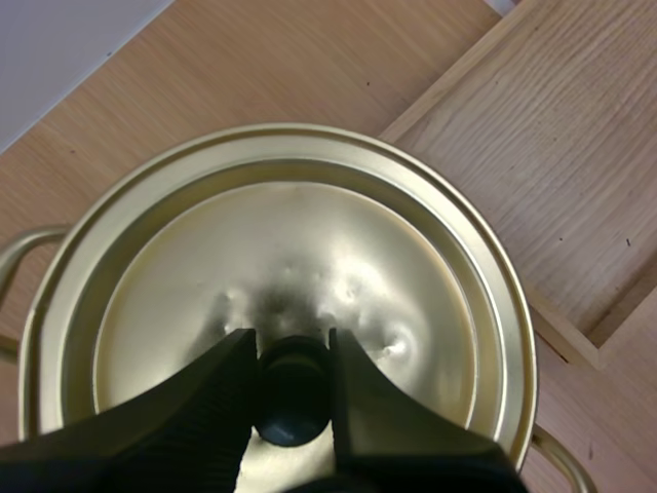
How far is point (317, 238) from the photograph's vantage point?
0.143 meters

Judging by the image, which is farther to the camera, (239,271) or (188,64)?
(188,64)

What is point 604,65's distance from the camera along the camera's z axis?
228 mm

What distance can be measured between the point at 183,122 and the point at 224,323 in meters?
0.140

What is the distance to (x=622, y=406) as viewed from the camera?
21.7cm

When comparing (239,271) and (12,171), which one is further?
(12,171)

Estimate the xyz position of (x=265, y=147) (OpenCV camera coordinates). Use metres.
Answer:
(-0.024, -0.033, 0.136)

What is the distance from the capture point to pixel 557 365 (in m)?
0.219

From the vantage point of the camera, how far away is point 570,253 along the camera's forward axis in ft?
0.710

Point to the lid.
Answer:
[309,258]

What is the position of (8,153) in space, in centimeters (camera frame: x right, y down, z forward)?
(-18.5, -5.1, 22.4)

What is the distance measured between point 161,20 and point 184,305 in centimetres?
18.8

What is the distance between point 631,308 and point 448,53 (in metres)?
0.172

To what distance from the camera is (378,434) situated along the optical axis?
0.065m

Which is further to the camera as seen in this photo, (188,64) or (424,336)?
(188,64)

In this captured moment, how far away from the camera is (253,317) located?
0.141 meters

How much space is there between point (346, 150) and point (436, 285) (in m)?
0.058

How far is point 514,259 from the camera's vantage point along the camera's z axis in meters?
0.215
